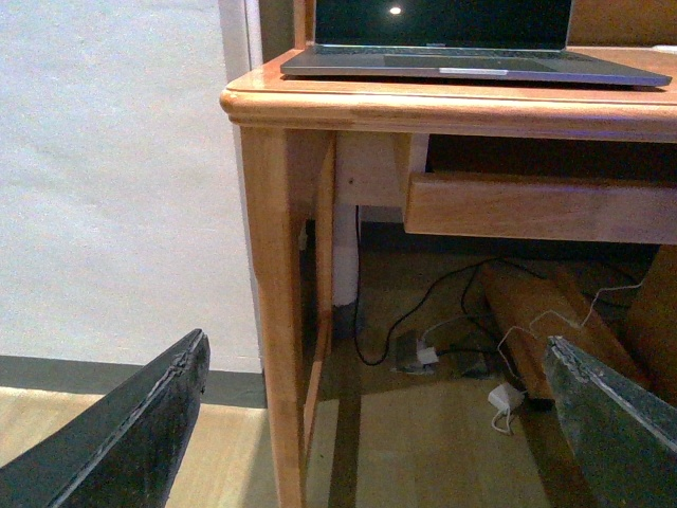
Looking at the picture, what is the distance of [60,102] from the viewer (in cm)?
60.6

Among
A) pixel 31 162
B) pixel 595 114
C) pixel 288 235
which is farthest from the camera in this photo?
pixel 31 162

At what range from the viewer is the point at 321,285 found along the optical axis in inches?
37.53

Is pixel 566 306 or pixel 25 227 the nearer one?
pixel 25 227

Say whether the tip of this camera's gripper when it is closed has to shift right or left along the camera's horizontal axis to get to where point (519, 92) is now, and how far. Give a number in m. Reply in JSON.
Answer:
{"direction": "right", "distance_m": 0.123}

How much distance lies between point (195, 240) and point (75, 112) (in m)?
0.253

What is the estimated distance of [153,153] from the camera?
2.087 ft

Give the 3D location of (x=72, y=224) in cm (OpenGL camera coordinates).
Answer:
(-45.3, 6.0, -71.3)

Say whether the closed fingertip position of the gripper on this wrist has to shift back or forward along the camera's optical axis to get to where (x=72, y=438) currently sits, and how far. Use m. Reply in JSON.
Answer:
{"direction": "back", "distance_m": 0.037}

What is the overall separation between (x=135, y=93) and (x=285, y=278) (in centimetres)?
39.7

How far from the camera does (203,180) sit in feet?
2.140

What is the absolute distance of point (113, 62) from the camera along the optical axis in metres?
0.574

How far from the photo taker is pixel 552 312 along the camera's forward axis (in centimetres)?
103.0

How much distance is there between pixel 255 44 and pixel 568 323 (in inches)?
35.40

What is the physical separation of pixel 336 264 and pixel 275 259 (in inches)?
23.70

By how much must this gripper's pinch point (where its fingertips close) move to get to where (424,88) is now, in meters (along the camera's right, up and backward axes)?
(0.055, 0.148, -0.209)

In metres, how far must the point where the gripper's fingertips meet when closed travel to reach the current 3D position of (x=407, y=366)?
0.957

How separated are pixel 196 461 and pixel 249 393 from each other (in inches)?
6.45

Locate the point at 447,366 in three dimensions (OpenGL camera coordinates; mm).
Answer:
(271, -263, -1042)

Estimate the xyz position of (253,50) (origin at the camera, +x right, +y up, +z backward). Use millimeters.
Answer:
(-121, 300, -601)

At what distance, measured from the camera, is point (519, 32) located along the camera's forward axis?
486 millimetres

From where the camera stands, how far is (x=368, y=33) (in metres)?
0.499

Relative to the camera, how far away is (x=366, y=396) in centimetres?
96.4

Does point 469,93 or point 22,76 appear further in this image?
point 22,76

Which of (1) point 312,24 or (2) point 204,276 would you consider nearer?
(1) point 312,24

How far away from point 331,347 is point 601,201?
84.6 cm

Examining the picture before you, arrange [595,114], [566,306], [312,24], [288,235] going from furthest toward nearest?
[566,306]
[312,24]
[288,235]
[595,114]
